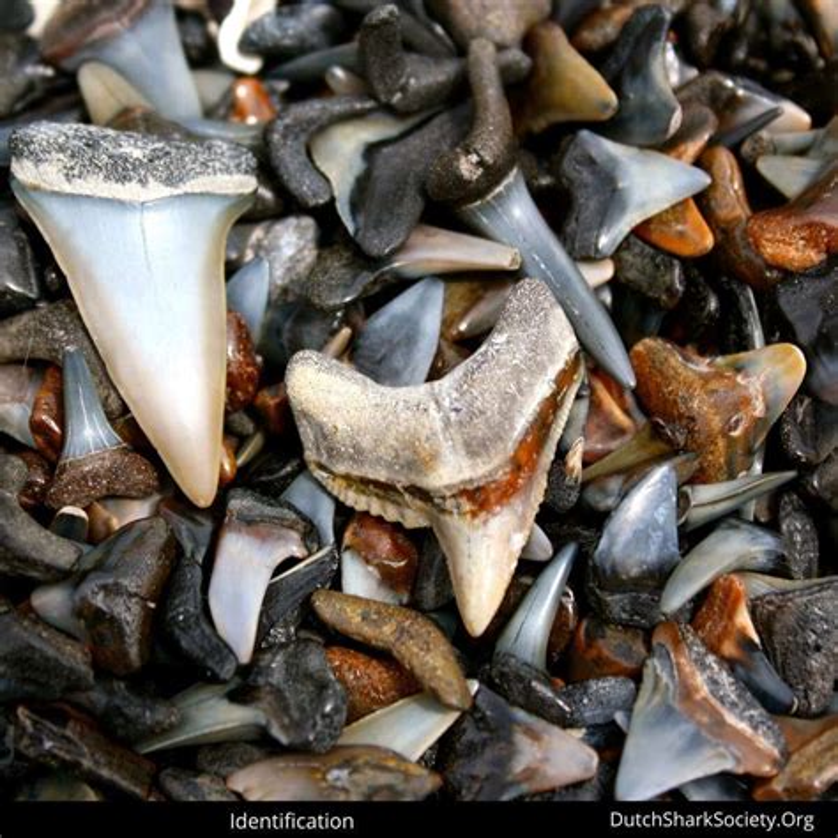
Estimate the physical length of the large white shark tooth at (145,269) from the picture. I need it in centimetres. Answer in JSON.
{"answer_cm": 2.7}
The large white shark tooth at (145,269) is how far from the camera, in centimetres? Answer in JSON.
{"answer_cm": 11.8}
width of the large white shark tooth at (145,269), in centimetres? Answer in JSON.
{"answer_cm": 1.4}
